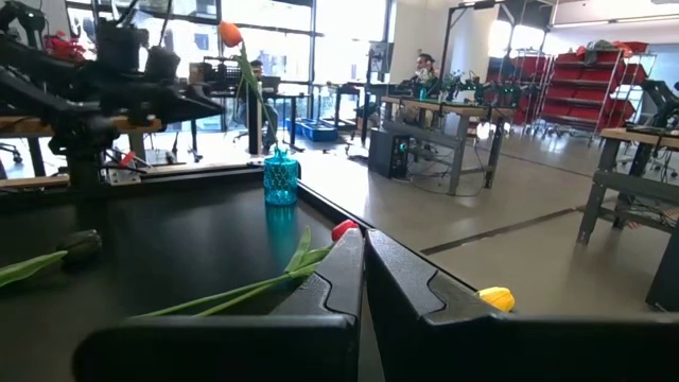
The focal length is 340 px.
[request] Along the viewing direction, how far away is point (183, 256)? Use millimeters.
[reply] 456 mm
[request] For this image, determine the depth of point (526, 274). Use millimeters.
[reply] 2040 mm
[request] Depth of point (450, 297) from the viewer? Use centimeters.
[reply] 6.4 cm
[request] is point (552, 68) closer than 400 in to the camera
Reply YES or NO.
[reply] YES
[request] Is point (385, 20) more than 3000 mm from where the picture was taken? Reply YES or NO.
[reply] YES
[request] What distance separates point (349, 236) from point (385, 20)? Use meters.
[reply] 5.690 m
